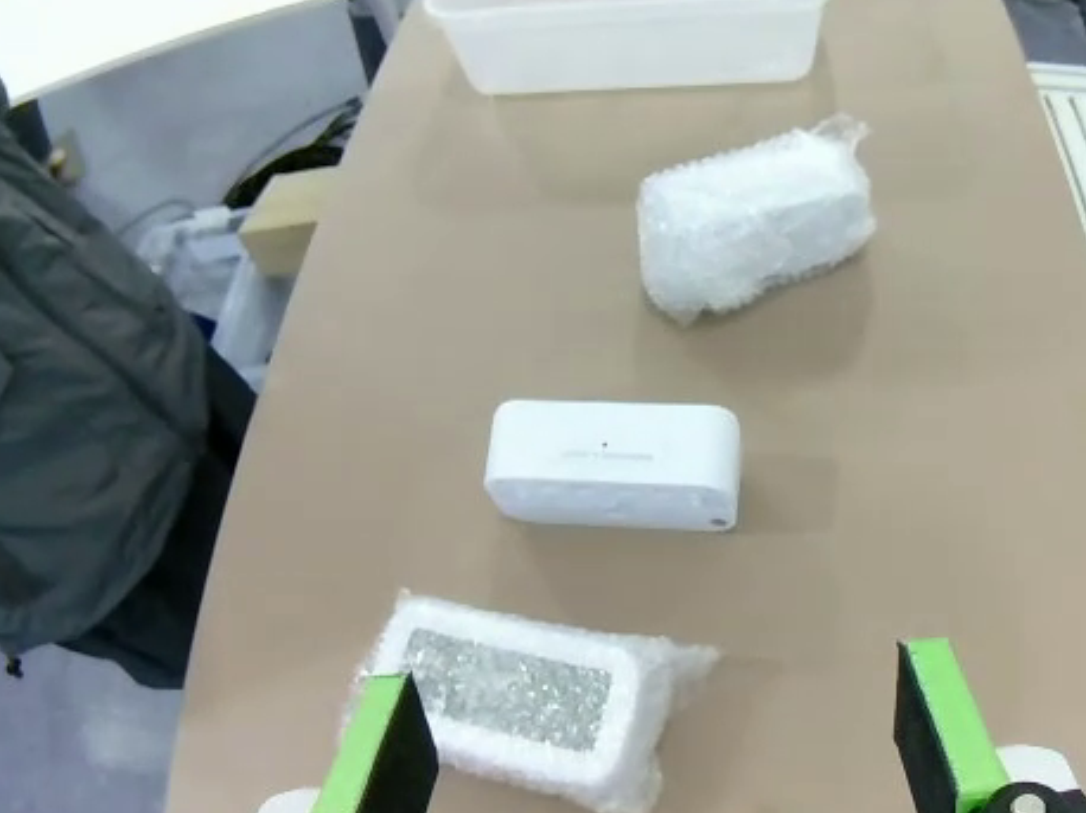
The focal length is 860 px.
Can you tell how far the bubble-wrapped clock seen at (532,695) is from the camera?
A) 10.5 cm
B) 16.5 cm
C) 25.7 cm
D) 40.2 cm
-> D)
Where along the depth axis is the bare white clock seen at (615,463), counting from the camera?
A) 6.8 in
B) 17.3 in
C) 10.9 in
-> B)
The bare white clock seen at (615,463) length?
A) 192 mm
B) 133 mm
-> B)
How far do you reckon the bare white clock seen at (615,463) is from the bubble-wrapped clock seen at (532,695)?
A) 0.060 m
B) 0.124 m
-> B)
